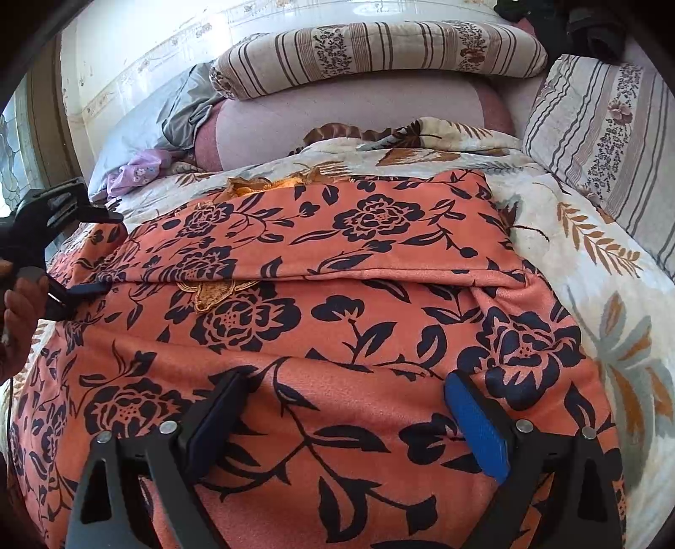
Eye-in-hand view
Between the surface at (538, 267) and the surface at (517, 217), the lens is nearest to the surface at (538, 267).
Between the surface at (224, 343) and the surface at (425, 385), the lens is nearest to the surface at (425, 385).
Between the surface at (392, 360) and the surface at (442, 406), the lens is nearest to the surface at (442, 406).
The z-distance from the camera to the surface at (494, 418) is 69 mm.
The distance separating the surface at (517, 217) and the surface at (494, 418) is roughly 207 mm.
